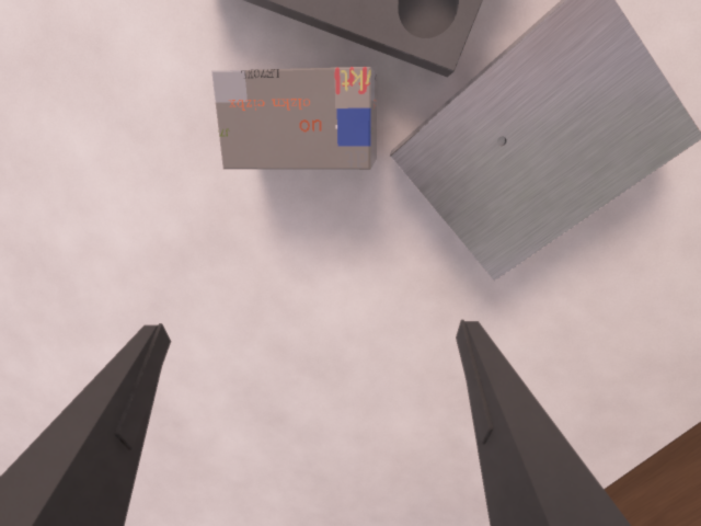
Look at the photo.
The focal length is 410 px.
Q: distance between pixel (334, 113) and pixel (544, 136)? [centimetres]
10 cm.
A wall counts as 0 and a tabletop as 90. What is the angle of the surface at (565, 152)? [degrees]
90°.
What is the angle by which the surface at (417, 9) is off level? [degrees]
0°.
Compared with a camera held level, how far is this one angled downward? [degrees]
69°.
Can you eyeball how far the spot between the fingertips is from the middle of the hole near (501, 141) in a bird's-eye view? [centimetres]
8 cm.
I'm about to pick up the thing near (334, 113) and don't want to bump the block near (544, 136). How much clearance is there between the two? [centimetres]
1 cm.
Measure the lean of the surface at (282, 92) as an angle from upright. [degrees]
90°.
